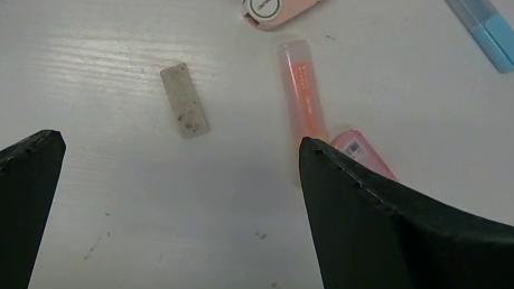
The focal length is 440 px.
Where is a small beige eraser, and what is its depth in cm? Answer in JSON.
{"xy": [179, 87], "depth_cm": 32.6}
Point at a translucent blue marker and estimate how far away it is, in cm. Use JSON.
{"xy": [491, 29], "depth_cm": 32.5}
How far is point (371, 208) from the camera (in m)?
0.088
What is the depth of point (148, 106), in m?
0.336
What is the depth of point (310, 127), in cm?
32.3
